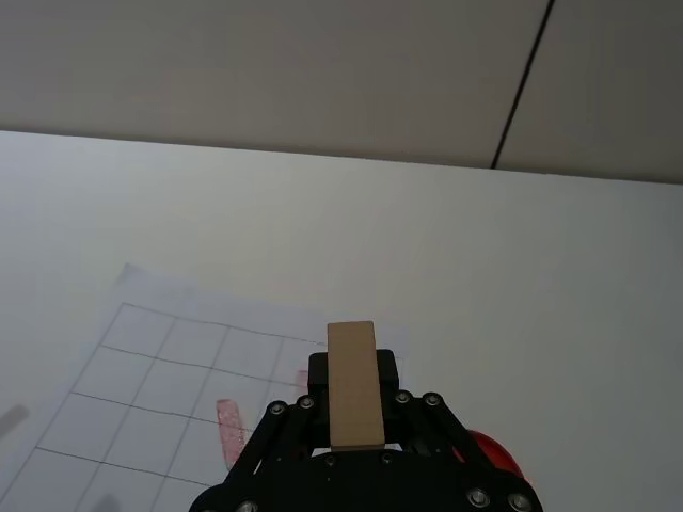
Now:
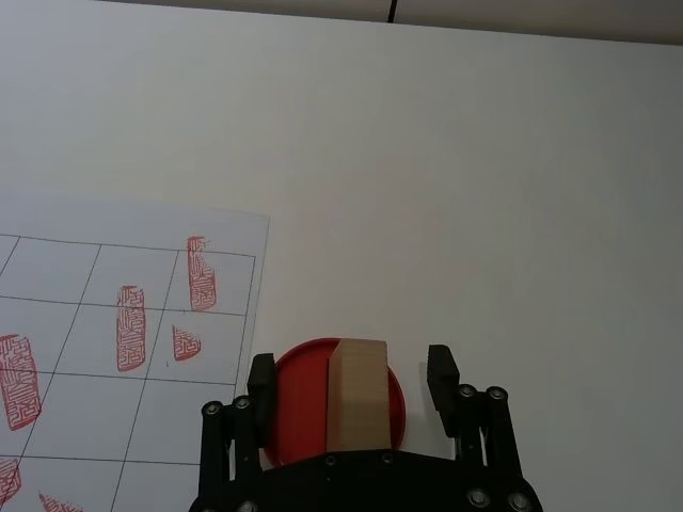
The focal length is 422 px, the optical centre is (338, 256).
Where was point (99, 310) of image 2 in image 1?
[277, 388]
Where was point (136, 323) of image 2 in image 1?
hidden
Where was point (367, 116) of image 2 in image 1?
[479, 246]
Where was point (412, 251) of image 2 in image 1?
[521, 362]
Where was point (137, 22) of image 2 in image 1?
[301, 168]
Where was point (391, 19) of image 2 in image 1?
[494, 165]
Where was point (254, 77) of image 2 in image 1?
[388, 211]
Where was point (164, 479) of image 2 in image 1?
out of view
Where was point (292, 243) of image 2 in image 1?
[422, 348]
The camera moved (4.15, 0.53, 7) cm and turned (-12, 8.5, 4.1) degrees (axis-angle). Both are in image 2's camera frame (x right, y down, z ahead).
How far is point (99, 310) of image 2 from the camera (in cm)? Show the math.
In image 1: (277, 388)
Lens distortion: small
Without the rotation = (277, 388) rotated by (12, -8.5, -4.1) degrees = (222, 304)
Disparity in x = 222 - 99 = 123 px
Pixels from centre = 222 - 338 = -116 px
Depth = (focal length * move right - pixels from centre * move ahead) / disparity = (422 * 4.15 - (-116) * 7) / 123 = (1751.3 - (-812)) / 123 = 2563.3 / 123 = 20.8 cm
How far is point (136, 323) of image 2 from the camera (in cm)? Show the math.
In image 1: hidden, so can't triangulate
Depth ≈ 20.5 cm
